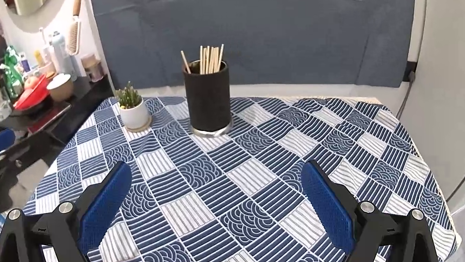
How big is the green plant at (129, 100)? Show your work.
Physical size ≈ 5.7 cm
Endpoints: (122, 89), (134, 107)
Size in the image = √((134 − 122)² + (107 − 89)²) = 22 px
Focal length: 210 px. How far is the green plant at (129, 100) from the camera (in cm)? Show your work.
Distance from the camera = focal length × physical size ÷ size in the image = 210 × 5.7 ÷ 22 = 54.4 cm
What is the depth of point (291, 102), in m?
0.609
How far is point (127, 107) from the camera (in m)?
0.530
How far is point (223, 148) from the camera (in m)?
0.478
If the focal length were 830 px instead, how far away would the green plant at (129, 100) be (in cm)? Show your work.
Distance from the camera = focal length × physical size ÷ size in the image = 830 × 5.7 ÷ 22 = 215.0 cm
